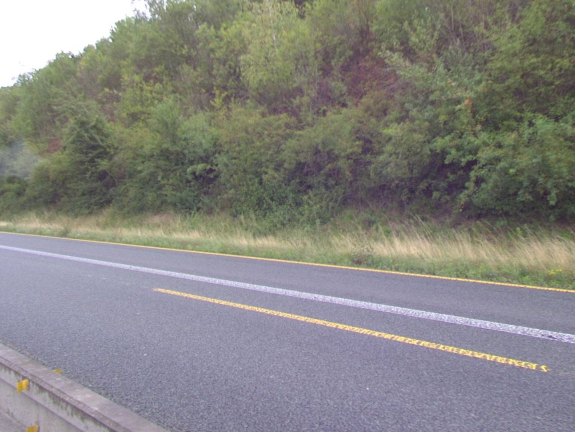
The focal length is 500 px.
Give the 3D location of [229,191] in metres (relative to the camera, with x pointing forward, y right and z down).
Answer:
(18.92, -2.16, -0.91)

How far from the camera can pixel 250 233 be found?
16.3 m

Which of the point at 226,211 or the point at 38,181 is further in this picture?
the point at 38,181

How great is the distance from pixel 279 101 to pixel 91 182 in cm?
1135

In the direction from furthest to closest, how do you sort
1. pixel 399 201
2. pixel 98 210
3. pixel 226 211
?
pixel 98 210 > pixel 226 211 > pixel 399 201

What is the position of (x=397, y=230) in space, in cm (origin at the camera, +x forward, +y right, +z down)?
(1345, 299, 38)

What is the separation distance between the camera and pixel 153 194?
2264 centimetres

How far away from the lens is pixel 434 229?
12851mm

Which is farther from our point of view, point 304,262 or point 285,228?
point 285,228

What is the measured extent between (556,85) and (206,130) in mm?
12889

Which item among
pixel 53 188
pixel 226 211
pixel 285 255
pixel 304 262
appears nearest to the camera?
pixel 304 262

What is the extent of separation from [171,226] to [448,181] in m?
11.5

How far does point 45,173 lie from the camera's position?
100ft

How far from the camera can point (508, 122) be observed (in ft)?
39.6

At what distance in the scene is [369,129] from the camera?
15409 mm

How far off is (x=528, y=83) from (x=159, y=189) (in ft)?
50.6

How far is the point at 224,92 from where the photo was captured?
2583 cm

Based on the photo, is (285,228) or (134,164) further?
(134,164)

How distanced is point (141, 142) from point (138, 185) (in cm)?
198

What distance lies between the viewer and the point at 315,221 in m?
15.5

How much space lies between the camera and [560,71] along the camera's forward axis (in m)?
11.8

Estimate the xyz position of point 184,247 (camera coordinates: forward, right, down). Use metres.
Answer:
(15.18, -3.06, 0.90)

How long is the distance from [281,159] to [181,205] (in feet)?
19.4
